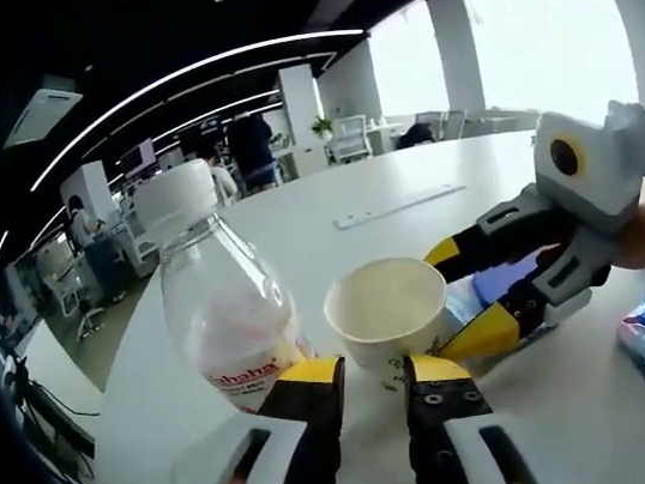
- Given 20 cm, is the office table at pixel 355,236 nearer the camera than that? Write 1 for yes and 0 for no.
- 0
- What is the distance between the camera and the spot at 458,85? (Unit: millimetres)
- ~2291 mm
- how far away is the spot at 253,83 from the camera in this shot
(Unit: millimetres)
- ~4946 mm
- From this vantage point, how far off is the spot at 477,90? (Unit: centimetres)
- ~206.7 cm
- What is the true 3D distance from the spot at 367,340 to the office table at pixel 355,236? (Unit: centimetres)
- ~29.2 cm
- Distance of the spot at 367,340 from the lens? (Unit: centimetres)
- ~11.4 cm
